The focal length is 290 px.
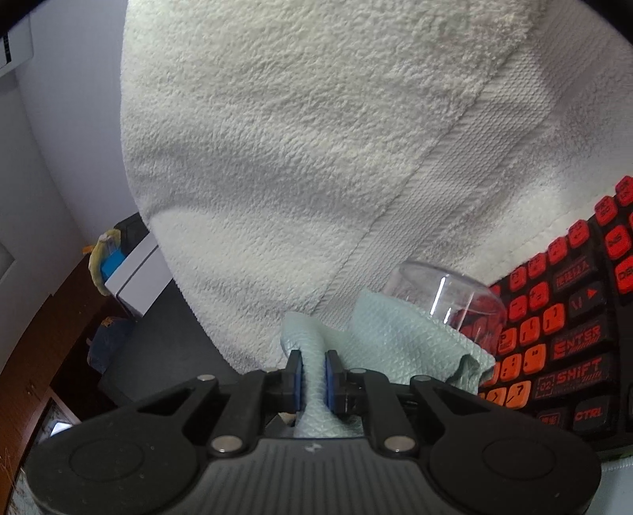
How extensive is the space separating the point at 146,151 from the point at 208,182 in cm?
8.5

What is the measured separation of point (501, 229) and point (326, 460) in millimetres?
211

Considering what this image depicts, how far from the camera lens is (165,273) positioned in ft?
1.750

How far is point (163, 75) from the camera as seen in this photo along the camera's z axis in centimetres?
18.0

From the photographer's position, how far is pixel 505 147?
5.60 inches

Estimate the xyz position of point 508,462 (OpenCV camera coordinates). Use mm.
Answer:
(39, 35, 41)

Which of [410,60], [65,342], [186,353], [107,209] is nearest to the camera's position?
[410,60]

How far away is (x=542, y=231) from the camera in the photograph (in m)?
0.149

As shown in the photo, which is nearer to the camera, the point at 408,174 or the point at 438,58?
the point at 438,58

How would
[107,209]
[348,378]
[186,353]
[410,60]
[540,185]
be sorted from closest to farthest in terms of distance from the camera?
[348,378] → [410,60] → [540,185] → [186,353] → [107,209]

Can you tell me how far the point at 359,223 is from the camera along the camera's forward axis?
232mm

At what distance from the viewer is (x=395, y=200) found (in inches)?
8.05

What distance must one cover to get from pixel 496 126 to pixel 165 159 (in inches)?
11.69

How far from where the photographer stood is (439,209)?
196mm

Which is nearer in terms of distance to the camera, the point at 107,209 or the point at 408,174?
the point at 408,174

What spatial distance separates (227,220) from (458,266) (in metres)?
0.236

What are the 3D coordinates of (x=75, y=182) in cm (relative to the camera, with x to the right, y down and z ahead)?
(-147.9, -65.3, 128.3)

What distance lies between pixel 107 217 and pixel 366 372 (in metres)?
1.864

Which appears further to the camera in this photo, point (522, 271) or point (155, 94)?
point (155, 94)

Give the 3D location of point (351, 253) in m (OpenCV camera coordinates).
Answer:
(0.033, -0.029, 0.254)

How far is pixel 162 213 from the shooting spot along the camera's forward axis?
1.132 ft

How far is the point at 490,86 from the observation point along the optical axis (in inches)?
4.53

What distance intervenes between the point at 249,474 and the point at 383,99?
0.204m
